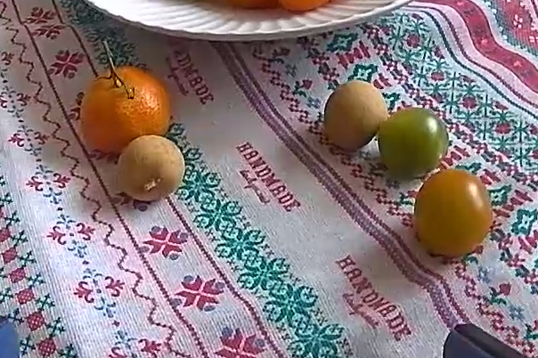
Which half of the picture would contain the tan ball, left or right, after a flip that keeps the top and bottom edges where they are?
Right

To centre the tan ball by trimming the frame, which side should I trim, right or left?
Right

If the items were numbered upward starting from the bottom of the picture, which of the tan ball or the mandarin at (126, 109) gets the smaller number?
The tan ball

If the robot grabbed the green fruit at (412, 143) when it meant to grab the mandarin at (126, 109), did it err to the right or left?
Right

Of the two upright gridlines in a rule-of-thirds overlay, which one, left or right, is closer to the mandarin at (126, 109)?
Left

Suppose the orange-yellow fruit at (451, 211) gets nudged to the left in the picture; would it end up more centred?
Yes

